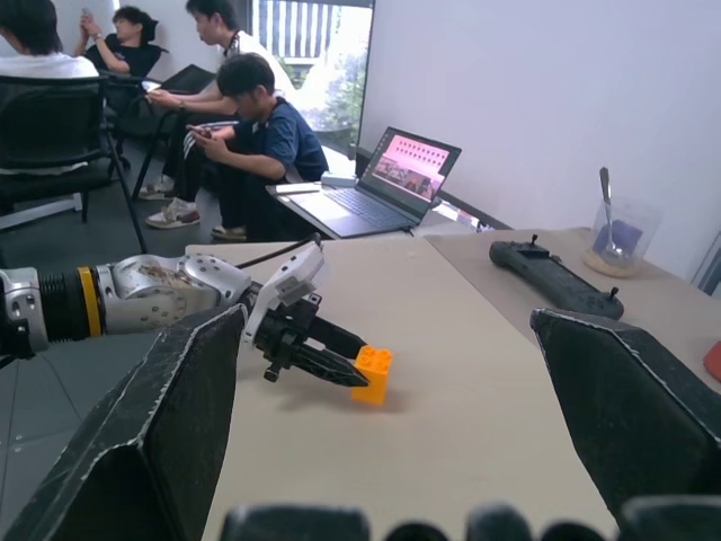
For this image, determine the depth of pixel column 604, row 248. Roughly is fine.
74 centimetres
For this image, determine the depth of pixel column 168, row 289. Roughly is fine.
37 centimetres
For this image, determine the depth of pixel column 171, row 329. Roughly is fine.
8 centimetres
